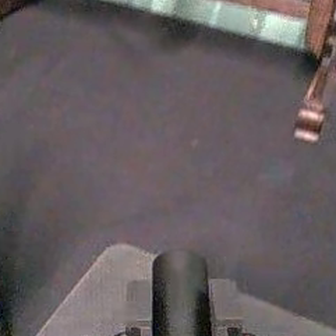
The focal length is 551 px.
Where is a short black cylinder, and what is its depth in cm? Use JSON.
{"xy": [179, 318], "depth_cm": 14.4}
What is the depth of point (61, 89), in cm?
34.5
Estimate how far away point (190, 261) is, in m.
0.155
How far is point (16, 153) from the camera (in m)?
0.296
